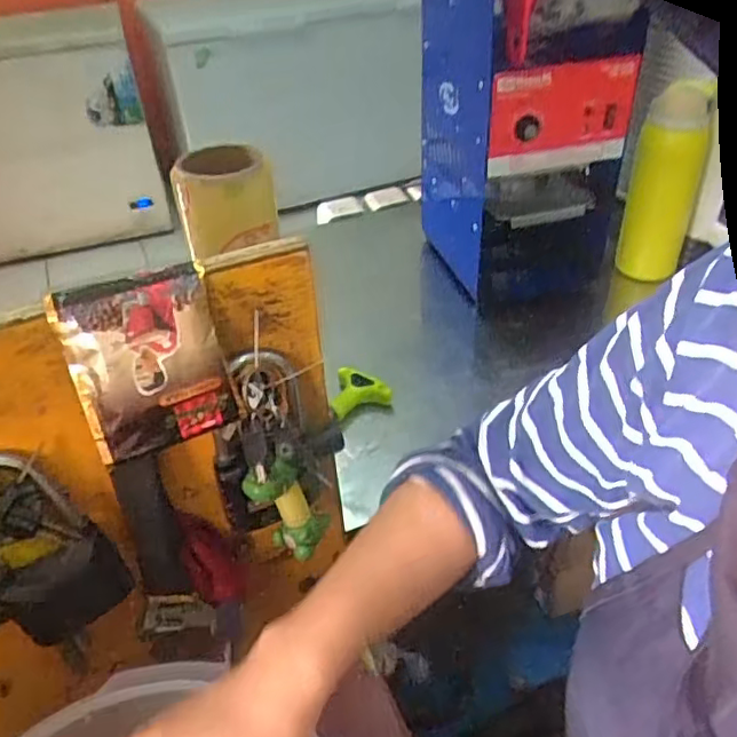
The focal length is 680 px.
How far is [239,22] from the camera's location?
2482mm

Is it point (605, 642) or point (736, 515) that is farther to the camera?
point (605, 642)

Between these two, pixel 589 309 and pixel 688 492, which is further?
pixel 589 309

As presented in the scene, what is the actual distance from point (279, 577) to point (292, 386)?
8.12 inches

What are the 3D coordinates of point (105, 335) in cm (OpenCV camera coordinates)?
(-14.6, -1.8, 37.8)

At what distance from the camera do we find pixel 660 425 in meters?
0.30

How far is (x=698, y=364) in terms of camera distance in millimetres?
283

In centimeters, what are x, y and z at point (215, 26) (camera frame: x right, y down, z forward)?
(-58.5, -130.7, 260.5)

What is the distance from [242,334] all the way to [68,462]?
5.31 inches

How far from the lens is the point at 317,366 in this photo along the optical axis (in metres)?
0.47

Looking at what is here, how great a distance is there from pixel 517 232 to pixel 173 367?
64.2 centimetres

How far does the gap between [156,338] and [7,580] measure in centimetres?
18.5

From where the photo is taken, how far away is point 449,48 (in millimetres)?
905

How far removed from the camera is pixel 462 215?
1.09 m

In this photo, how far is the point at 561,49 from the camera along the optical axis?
760 millimetres

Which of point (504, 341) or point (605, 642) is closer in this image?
point (605, 642)

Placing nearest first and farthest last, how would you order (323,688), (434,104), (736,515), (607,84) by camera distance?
(736,515)
(323,688)
(607,84)
(434,104)

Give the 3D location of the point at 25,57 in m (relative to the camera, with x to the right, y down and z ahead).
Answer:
(-1.203, -1.090, 2.389)

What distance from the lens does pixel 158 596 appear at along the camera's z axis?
0.48m

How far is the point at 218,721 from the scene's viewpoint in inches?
11.48

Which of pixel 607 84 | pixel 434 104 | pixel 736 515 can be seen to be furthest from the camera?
pixel 434 104

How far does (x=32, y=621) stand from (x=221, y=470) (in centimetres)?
14.9

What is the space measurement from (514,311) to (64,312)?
0.73 meters
